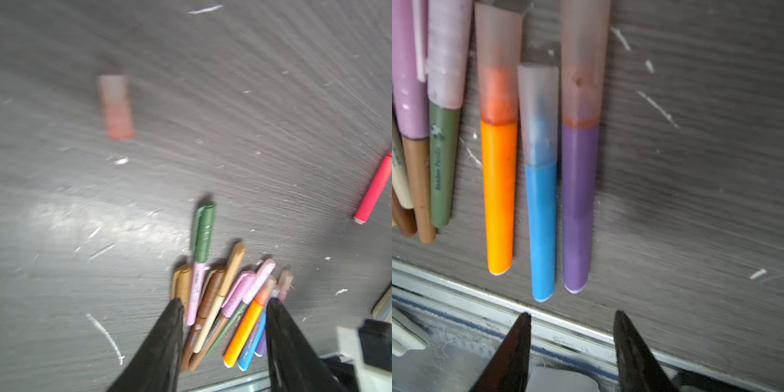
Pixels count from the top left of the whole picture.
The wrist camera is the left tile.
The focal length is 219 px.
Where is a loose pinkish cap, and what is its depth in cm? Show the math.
Location: (116, 107)
Edge pixels: (102, 108), (130, 104)
Span in pixels = sqrt((130 - 102)^2 + (108 - 104)^2) = 28 px
Actual span ≈ 1.8 cm
Depth = focal length * actual span / span in pixels = 219 * 1.8 / 28 = 14.1 cm
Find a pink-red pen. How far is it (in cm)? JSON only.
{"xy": [377, 183], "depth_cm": 31.2}
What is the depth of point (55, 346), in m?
0.188
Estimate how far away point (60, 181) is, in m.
0.149
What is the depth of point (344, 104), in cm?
24.5
